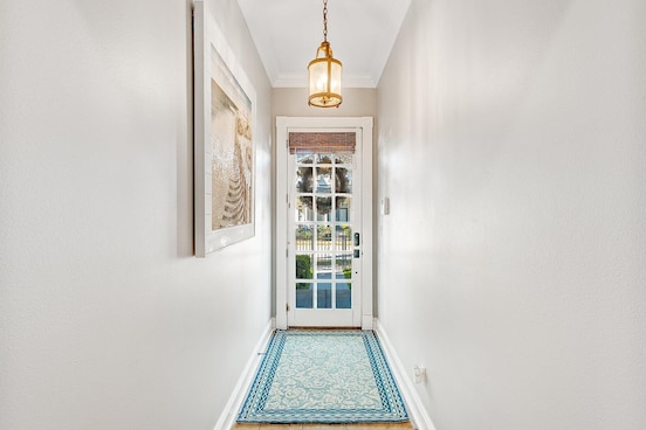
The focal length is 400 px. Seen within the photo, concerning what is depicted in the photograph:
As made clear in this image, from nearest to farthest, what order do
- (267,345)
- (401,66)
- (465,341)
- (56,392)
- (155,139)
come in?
(56,392) < (155,139) < (465,341) < (401,66) < (267,345)

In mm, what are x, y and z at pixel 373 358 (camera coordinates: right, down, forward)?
(410, 1155, 3238)

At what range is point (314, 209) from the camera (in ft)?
13.3

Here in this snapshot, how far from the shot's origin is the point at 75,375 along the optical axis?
2.95 feet

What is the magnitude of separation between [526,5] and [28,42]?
1191mm

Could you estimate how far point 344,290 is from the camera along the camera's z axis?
4060 millimetres

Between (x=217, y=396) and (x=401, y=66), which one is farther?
(x=401, y=66)

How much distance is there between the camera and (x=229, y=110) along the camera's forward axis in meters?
2.11

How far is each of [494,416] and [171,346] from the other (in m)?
1.12

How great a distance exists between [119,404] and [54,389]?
0.97ft

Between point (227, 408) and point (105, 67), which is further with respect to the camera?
point (227, 408)

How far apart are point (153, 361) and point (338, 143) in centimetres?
303

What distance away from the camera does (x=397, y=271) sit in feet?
9.91

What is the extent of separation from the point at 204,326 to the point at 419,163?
4.73 feet

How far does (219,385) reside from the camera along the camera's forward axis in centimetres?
206

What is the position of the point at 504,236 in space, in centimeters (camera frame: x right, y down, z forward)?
(56, 7, 124)

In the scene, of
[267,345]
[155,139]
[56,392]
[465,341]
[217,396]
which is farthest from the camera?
[267,345]

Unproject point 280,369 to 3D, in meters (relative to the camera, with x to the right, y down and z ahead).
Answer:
(-0.32, 1.15, 2.98)

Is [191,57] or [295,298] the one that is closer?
[191,57]

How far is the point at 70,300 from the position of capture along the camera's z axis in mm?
883

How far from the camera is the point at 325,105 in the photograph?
2.52 m

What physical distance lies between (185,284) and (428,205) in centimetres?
127

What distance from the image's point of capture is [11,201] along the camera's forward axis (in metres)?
0.71
